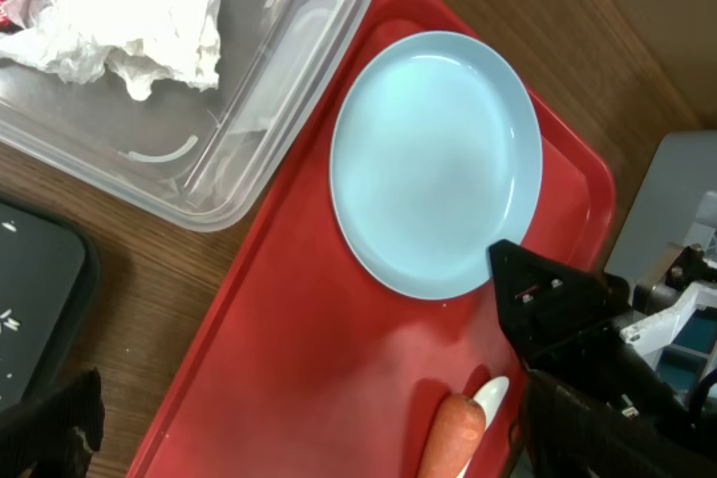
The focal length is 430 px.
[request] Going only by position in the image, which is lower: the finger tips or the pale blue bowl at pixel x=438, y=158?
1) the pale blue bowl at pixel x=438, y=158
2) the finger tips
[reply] 2)
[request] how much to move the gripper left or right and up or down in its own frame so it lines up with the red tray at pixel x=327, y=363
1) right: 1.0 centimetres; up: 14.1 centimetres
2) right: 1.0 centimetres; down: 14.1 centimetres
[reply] 2)
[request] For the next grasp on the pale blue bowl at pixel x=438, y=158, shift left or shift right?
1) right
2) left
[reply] 1)
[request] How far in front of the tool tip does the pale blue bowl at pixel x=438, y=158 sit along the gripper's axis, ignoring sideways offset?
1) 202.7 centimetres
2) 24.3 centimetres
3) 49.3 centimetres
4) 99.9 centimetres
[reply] 2)
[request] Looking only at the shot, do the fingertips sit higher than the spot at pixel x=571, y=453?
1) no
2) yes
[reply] 2)
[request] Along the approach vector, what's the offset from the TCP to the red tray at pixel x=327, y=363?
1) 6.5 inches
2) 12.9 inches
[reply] 1)
